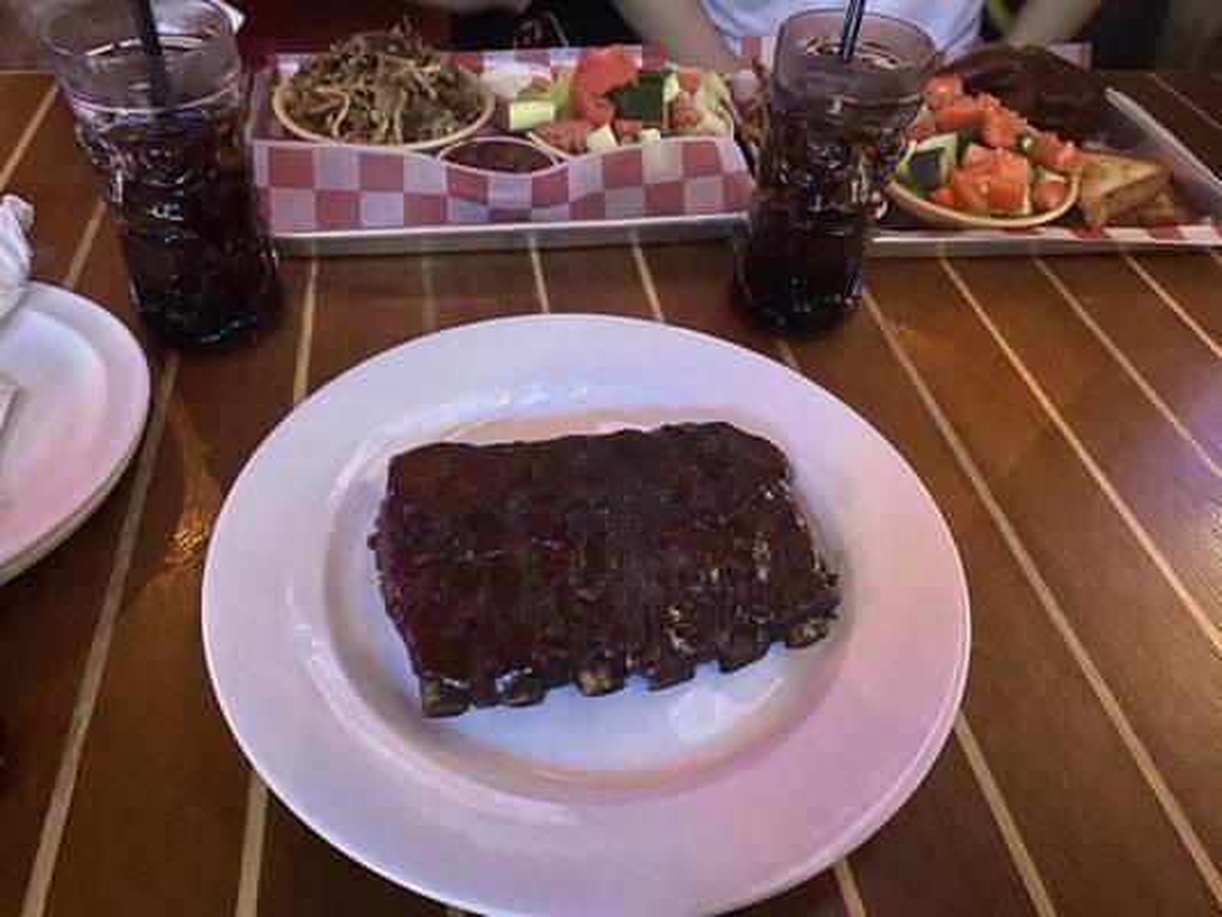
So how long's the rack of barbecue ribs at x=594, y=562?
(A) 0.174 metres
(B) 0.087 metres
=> (A) 0.174 metres
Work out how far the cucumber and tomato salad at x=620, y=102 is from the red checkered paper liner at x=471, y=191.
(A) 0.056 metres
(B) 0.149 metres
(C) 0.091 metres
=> (B) 0.149 metres
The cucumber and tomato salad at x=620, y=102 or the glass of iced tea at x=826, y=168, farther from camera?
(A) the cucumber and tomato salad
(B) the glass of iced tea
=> (A) the cucumber and tomato salad
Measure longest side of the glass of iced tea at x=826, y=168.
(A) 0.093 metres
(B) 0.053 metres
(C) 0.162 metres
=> (C) 0.162 metres
